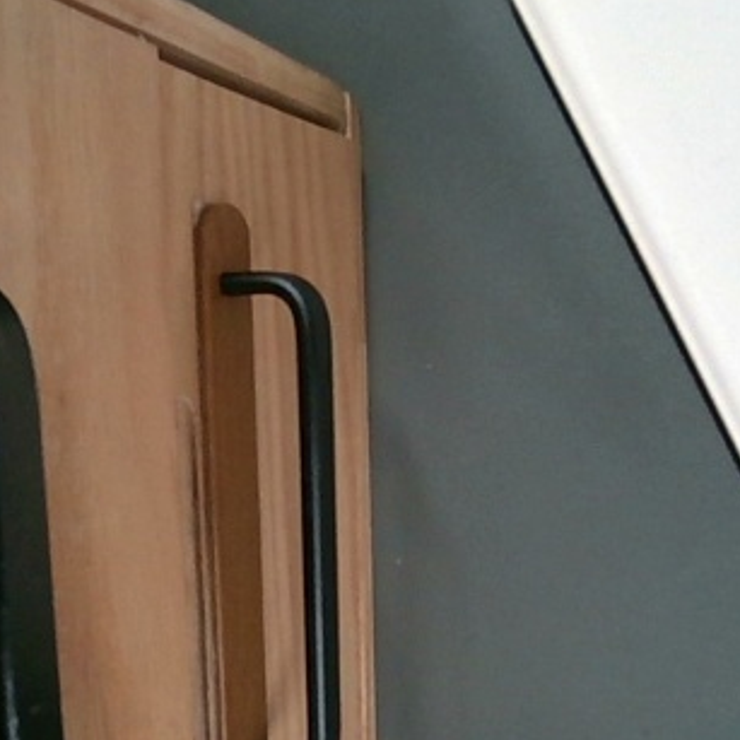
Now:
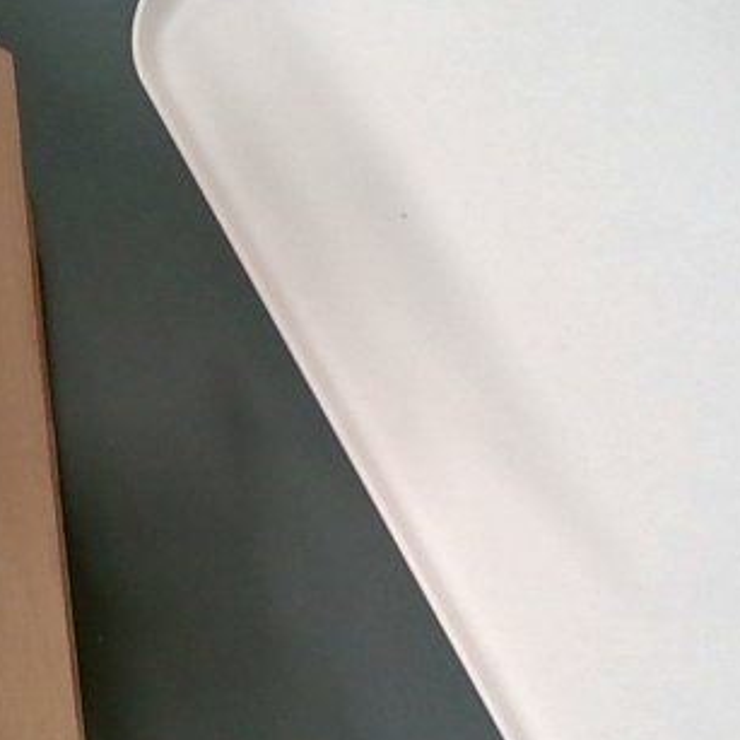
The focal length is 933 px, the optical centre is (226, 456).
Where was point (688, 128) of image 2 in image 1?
out of view
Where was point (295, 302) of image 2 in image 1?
[660, 231]
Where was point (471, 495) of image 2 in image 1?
out of view
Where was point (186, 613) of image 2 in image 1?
[499, 542]
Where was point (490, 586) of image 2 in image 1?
out of view
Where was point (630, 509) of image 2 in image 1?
out of view
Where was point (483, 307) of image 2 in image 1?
out of view
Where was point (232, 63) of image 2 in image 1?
out of view
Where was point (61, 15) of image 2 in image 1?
out of view
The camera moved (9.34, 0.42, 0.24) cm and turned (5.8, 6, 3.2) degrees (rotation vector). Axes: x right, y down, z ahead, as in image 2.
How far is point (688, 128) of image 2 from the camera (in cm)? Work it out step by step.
Same point in image 1: out of view, so can't triangulate
Depth ≈ 30.6 cm
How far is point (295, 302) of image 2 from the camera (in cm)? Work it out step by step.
Same point in image 1: (660, 231)
Lens distortion: small
Without the rotation = (660, 231) rotated by (-5.8, -6, -3.2) degrees = (529, 316)
Parallax in x = 529 - 295 = 234 px
Pixels from centre = 529 - 226 = 303 px
Depth = (focal length * move right - pixels from centre * move ahead) / parallax = (933 * 9.34 - 303 * 0.24) / 234 = (8714.22 - 72.72) / 234 = 8641.5 / 234 = 36.9 cm
